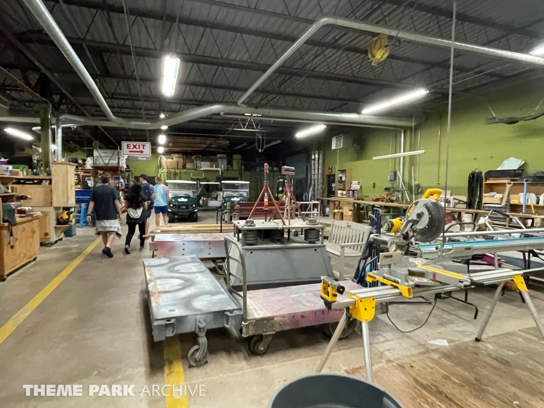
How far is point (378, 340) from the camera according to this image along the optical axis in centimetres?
305

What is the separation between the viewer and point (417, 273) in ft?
6.89

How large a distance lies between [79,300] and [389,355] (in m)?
3.88

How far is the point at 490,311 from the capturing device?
2.84 m

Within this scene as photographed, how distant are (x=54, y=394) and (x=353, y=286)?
2.87m

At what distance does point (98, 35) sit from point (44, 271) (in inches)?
186

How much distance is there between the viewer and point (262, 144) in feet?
62.6

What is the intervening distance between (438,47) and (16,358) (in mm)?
7811

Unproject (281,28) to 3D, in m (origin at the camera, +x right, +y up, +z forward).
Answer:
(0.19, 3.39, 5.71)

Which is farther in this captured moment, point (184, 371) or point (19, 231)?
point (19, 231)

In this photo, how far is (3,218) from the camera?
14.9 feet

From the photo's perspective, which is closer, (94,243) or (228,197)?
(94,243)

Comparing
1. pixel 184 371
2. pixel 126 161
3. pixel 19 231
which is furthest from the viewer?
pixel 126 161

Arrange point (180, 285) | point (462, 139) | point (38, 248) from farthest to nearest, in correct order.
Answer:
point (462, 139) → point (38, 248) → point (180, 285)

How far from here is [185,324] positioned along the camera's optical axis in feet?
8.30

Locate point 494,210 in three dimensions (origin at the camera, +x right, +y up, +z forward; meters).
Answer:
(3.49, -0.10, 4.62)

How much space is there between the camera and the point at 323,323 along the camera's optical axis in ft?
9.39

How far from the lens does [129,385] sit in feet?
7.57

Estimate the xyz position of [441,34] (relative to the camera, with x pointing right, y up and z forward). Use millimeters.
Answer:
(3274, 3274, 5684)

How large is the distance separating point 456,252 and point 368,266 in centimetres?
145

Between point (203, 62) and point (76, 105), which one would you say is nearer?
point (203, 62)

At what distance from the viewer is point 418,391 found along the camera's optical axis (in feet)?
7.40

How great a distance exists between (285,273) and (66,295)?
310cm
